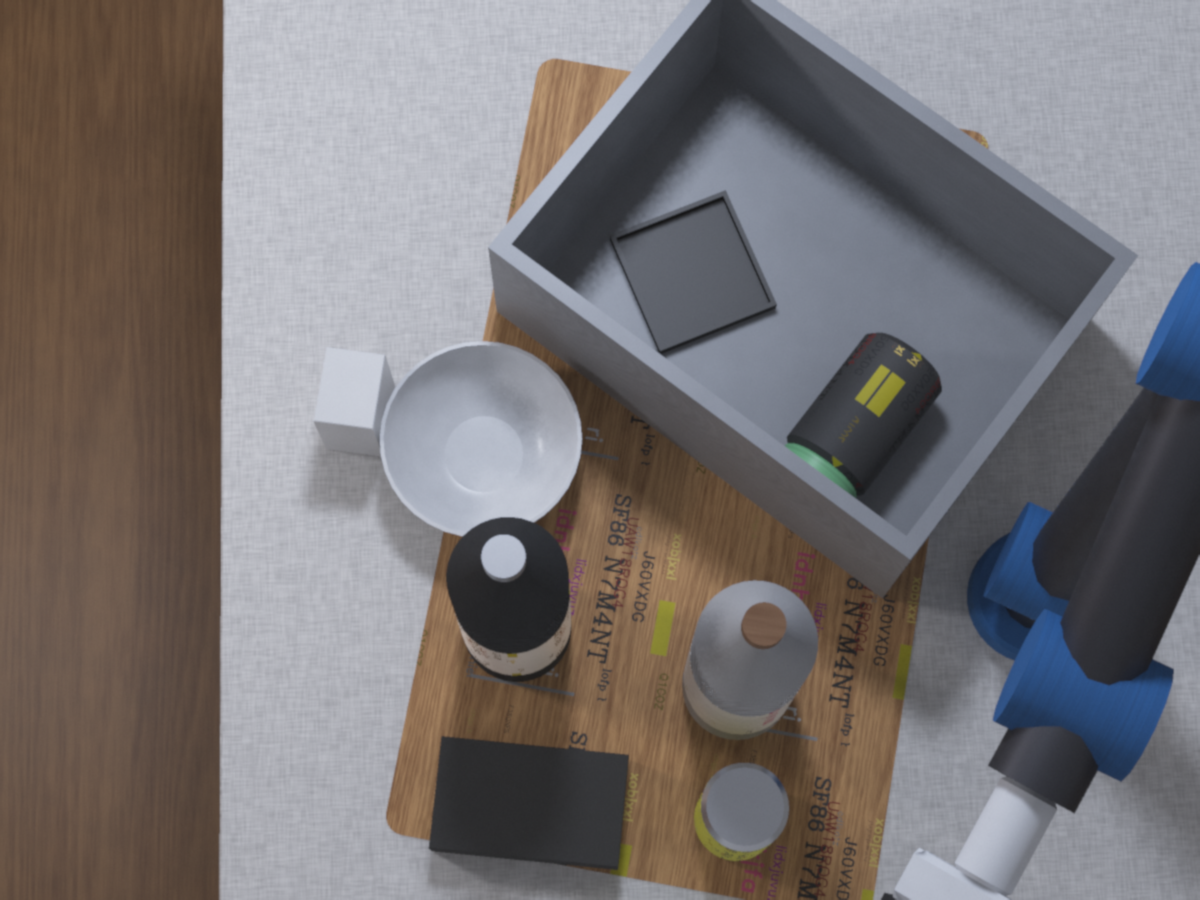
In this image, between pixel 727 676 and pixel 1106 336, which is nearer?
pixel 727 676

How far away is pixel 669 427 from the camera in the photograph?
6.176 ft

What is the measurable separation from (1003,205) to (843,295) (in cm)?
17.2

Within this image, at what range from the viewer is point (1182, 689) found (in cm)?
187.5

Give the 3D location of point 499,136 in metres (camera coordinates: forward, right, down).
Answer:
(1.983, -0.086, -0.268)

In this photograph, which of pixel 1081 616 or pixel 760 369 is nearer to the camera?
pixel 1081 616

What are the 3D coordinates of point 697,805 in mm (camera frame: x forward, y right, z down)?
(1800, 76, 276)

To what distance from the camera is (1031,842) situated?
1483mm

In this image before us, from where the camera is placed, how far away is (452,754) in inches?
71.77

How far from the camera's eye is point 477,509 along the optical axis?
1897mm

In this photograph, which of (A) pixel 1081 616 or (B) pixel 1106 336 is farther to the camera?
(B) pixel 1106 336

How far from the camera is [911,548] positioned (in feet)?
5.665

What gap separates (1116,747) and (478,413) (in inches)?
26.01

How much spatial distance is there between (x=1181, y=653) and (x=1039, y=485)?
0.177 metres

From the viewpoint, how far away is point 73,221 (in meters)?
2.633

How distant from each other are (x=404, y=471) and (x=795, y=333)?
0.347m

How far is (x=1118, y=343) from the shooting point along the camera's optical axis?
1.942 m
